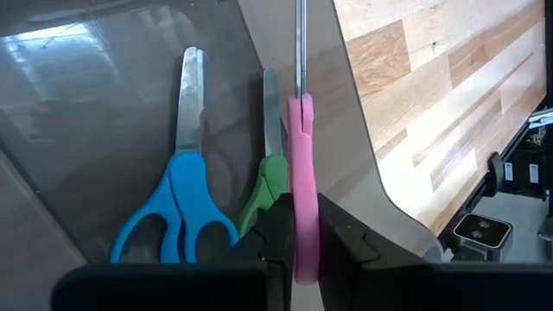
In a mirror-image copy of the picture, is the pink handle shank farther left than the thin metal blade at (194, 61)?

yes

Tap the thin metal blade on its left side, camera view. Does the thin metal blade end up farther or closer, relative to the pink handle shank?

closer

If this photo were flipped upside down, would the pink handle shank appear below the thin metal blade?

no

